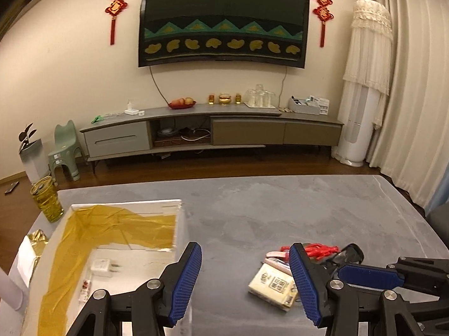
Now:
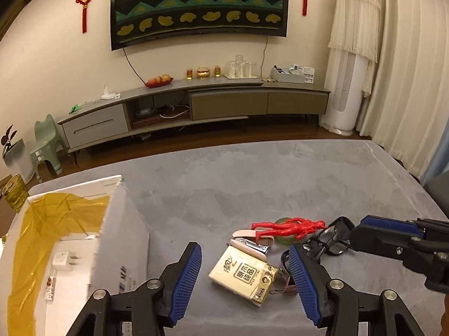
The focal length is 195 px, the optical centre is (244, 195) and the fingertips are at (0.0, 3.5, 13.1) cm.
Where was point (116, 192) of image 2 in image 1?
[179, 214]
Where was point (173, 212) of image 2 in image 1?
[212, 233]
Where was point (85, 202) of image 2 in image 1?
[138, 217]
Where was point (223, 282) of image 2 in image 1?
[260, 291]
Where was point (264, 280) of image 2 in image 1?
[292, 290]
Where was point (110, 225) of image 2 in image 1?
[178, 243]
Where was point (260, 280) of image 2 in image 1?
[289, 290]
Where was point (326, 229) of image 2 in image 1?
[339, 253]
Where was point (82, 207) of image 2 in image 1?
[133, 222]
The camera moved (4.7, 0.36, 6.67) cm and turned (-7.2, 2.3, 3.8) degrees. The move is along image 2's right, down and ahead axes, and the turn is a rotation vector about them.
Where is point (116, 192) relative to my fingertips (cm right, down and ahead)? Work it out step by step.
Match in image 1: (179, 214)
Lens distortion: too large to triangulate
Estimated depth ≈ 18.2 cm
Right of the camera ≈ -14.3 cm
Down from the camera ≈ -0.4 cm
From the fingertips = (right, down, depth) - fingertips = (-14.3, -0.4, 18.2) - (0.0, 3.5, 13.1) = (-14.3, -3.9, 5.1) cm
Between the fingers? no
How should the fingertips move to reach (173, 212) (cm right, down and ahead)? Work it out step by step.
Match in image 1: (212, 233)
Lens distortion: too large to triangulate
Estimated depth ≈ 32.4 cm
Right of the camera ≈ -12.4 cm
Down from the camera ≈ 2.9 cm
From the fingertips = (right, down, depth) - fingertips = (-12.4, 2.9, 32.4) - (0.0, 3.5, 13.1) = (-12.4, -0.6, 19.3) cm
Between the fingers? no
